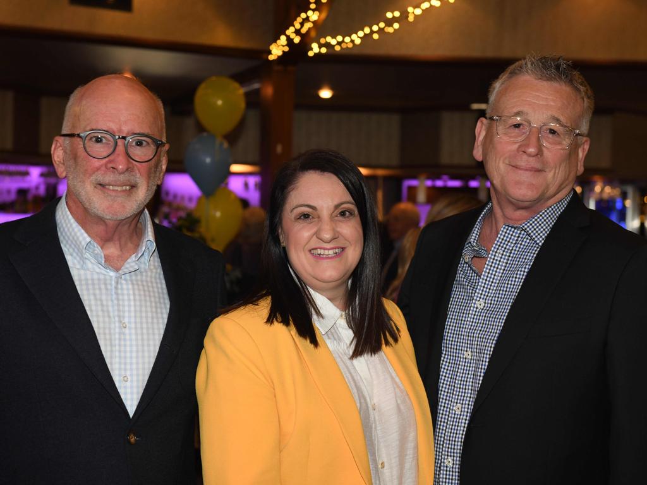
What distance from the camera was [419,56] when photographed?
24.7 feet

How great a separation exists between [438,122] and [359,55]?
3848 millimetres

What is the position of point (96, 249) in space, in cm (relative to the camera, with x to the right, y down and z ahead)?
(-69, 2, 210)

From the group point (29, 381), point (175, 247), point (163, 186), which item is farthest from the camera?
point (163, 186)

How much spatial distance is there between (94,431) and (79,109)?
1.00 m

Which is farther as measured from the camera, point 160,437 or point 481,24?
point 481,24

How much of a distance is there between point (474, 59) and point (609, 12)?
5.21 ft

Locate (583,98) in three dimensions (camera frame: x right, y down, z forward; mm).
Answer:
(856, -473, 2250)

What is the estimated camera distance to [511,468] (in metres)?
2.04

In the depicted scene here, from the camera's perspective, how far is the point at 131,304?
2.11m

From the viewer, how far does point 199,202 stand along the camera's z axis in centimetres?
676

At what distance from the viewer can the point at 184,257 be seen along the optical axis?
2357 millimetres

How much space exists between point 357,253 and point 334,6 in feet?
19.3

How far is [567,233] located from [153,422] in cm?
140

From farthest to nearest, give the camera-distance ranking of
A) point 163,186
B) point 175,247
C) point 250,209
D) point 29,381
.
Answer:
point 163,186 > point 250,209 > point 175,247 > point 29,381

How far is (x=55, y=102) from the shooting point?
10664 mm

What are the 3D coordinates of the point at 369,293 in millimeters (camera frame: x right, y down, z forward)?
(150, 166, 2236)

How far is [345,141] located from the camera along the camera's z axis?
457 inches

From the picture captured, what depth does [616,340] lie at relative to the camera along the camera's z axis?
1956mm

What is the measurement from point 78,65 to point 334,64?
3.19 metres

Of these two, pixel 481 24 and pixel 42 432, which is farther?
pixel 481 24

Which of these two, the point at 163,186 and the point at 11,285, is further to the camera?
the point at 163,186

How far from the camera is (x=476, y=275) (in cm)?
233
